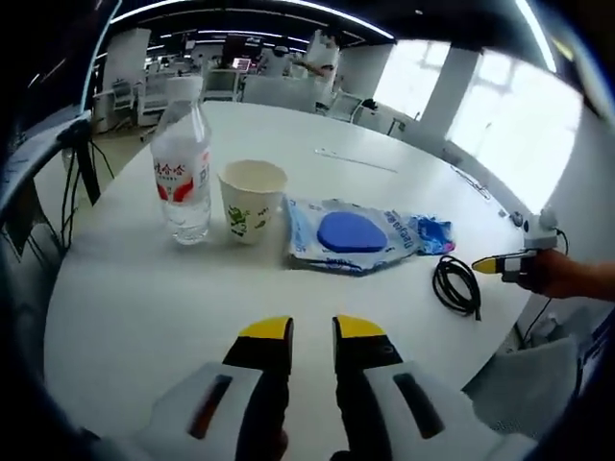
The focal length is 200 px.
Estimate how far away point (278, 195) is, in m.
0.195
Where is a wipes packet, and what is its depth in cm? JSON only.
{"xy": [341, 232], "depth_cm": 27.8}
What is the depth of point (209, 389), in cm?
4.6
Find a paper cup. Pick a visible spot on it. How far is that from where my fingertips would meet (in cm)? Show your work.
Where the fingertips would meet: at (309, 307), depth ≈ 12.4 cm
Paper cup: at (250, 199), depth ≈ 18.3 cm
Ahead = object depth − fingertip depth = 18.3 − 12.4 = 5.9 cm
Right of the fingertips ≈ -5.7 cm
Down from the fingertips ≈ -7.8 cm
Total distance = √(ahead² + right² + down²) = √(5.9² + (-5.7)² + (-7.8)²) = 11.3 cm
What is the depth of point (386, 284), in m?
0.246
